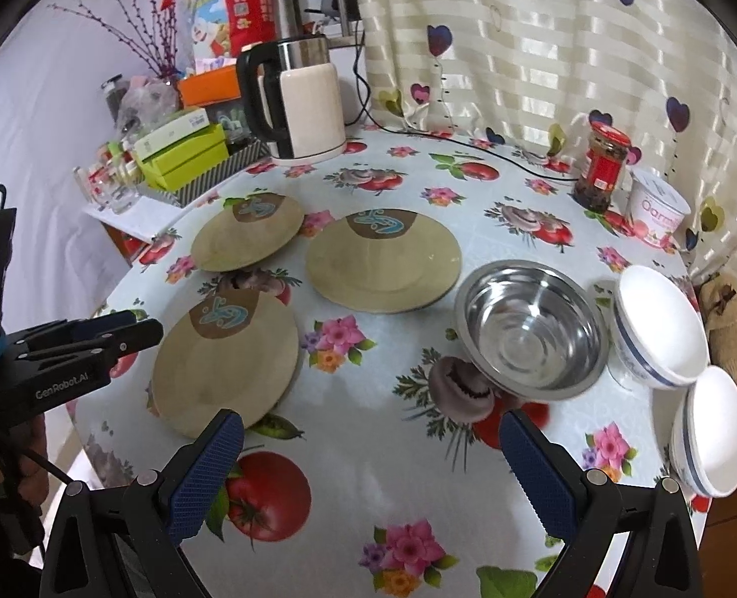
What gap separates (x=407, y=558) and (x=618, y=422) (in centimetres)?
19.4

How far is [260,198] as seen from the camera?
393mm

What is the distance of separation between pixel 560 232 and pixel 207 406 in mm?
427

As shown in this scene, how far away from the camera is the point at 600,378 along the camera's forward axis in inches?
7.92

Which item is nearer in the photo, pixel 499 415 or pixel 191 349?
pixel 499 415

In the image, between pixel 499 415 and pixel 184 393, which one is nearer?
pixel 499 415

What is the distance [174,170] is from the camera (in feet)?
1.467

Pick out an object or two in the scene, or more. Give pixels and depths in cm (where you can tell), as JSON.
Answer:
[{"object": "electric kettle", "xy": [300, 101], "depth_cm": 41.1}, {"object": "yogurt tub", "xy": [657, 214]}, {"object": "jar", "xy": [605, 166], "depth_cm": 30.7}, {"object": "steel bowl", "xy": [532, 331], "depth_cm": 23.8}]

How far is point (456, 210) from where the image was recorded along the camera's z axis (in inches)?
14.25

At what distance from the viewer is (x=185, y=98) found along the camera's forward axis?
0.553 metres

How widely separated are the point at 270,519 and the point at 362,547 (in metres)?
0.065

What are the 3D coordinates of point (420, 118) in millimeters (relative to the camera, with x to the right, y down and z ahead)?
(109, -384, 562)

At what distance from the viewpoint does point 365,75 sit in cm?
49.1

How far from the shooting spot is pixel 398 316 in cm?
26.2

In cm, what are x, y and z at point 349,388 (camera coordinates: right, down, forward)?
(-1.4, 6.7, 22.2)

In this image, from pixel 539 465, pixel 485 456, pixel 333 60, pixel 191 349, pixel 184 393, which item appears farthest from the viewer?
pixel 333 60

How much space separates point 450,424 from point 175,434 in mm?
222

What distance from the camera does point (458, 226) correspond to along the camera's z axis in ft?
1.112
